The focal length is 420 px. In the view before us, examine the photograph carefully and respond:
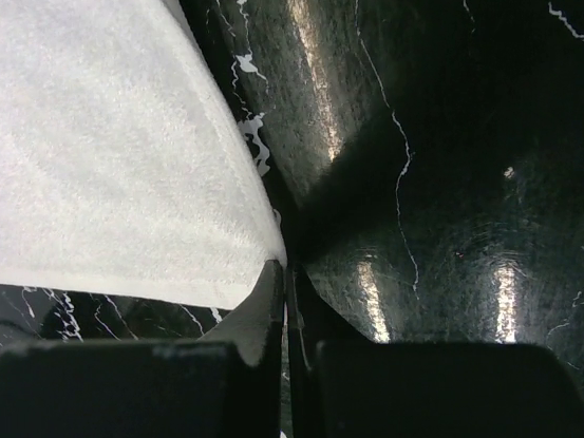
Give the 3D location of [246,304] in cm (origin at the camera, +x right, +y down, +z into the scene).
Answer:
(-1.1, 2.1, 10.2)

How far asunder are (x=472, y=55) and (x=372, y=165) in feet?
0.13

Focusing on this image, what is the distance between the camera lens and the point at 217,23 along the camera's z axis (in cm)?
11.3

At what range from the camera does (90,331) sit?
0.27m

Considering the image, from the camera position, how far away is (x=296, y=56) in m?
0.11

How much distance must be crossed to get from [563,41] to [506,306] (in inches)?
3.19

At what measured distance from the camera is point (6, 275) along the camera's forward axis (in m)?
0.26

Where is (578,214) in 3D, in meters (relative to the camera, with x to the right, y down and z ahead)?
(0.074, -0.001, 0.106)

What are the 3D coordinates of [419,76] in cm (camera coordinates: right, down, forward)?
(3.1, -3.5, 10.1)

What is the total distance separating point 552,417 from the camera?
3.1 cm

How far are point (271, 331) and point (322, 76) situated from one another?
0.07 m

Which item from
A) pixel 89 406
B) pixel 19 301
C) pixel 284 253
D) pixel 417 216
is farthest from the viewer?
pixel 19 301

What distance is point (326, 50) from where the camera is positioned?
10.6cm

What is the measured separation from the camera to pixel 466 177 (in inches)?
4.41

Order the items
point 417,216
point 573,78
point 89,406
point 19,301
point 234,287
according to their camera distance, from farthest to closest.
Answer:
point 19,301 → point 234,287 → point 417,216 → point 573,78 → point 89,406

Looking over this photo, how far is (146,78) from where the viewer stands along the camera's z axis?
5.05 inches

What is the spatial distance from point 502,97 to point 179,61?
8.8 cm

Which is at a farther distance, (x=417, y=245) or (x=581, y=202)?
(x=417, y=245)

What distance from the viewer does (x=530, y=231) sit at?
11.4 cm

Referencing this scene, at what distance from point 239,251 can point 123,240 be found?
62mm

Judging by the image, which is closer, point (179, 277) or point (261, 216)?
point (261, 216)

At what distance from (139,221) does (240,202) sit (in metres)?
0.05

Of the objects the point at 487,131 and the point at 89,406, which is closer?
the point at 89,406
